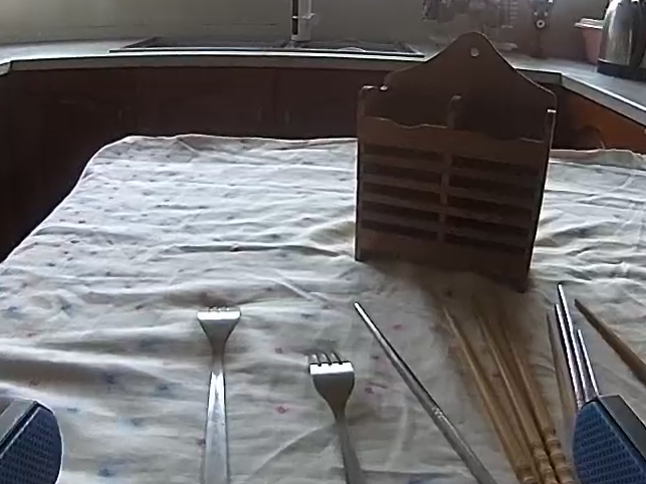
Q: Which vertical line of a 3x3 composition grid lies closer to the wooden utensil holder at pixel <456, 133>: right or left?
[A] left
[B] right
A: [B]
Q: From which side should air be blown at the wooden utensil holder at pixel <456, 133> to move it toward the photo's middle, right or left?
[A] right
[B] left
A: [A]
